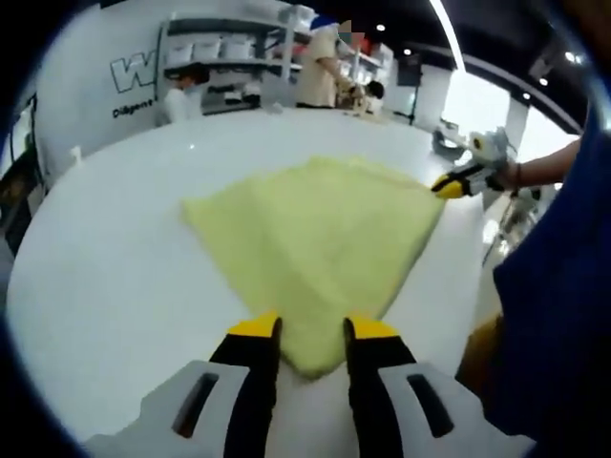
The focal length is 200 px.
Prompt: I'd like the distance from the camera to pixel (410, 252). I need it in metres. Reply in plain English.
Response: Looking through the camera, pixel (410, 252) is about 0.191 metres away.

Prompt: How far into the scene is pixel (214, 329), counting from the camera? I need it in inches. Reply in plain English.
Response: The range from the camera to pixel (214, 329) is 4.5 inches.

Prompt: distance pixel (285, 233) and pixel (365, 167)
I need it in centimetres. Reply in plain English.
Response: Pixel (365, 167) lies at a distance from pixel (285, 233) of about 24.4 centimetres.

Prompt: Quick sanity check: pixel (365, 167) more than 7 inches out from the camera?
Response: yes

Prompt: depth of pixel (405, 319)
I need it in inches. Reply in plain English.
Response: The distance between the lens and pixel (405, 319) is 5.3 inches.

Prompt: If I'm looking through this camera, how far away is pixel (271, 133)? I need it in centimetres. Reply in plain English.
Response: From the lens, pixel (271, 133) is about 52.5 centimetres away.

